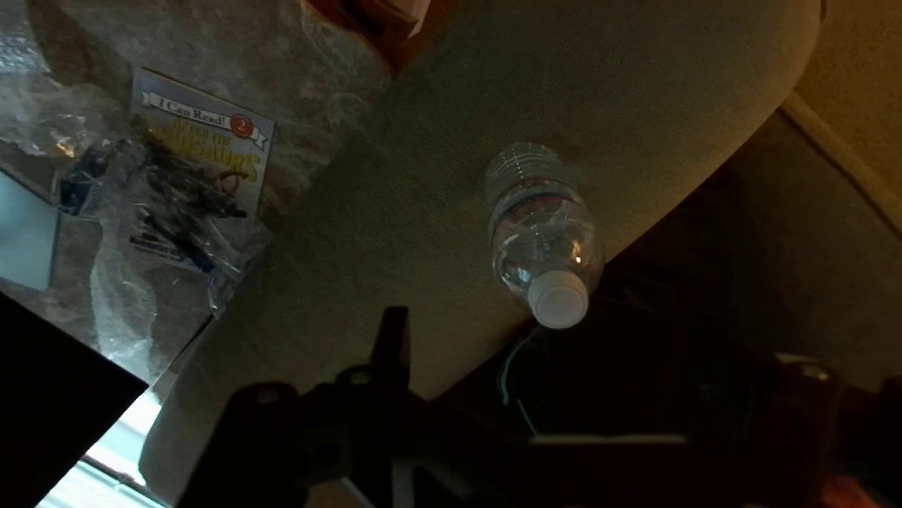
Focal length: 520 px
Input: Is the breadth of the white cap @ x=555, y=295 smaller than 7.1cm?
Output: yes
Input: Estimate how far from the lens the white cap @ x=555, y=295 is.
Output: 26.2cm
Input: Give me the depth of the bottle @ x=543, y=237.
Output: 28.6cm
